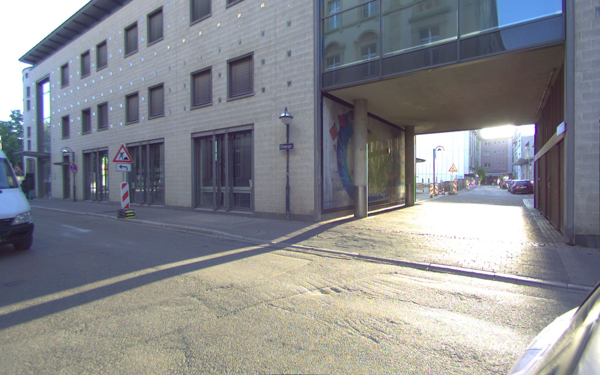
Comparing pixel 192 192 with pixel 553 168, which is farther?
pixel 192 192

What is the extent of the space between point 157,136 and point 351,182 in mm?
9889

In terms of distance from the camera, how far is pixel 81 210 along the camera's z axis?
15.9m

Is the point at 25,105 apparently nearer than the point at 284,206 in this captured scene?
No

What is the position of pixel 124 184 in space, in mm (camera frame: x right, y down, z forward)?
(-8076, 27, 14598)

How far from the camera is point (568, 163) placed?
6716mm

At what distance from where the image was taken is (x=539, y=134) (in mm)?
16061

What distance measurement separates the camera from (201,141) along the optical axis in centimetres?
1577

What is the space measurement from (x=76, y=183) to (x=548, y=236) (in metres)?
25.6

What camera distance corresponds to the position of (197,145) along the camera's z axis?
1401 centimetres

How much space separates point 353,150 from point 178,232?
696 cm

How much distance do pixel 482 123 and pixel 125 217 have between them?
18.2 metres

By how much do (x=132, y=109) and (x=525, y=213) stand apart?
19.7 meters

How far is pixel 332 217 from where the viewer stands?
10832 mm

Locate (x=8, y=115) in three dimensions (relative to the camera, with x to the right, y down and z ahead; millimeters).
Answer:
(-56618, -13019, 61087)

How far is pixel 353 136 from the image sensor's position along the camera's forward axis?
12.0m

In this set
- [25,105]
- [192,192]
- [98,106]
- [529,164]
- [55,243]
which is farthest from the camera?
[529,164]

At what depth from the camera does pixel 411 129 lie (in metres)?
16.8

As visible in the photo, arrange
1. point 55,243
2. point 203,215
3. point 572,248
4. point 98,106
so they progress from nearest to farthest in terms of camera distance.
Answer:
point 572,248, point 55,243, point 203,215, point 98,106

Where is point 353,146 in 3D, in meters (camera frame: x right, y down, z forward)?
(2.25, -1.40, 12.15)

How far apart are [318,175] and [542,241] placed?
5.89 meters

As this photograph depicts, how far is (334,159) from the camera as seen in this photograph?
433 inches

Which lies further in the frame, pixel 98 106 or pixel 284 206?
pixel 98 106
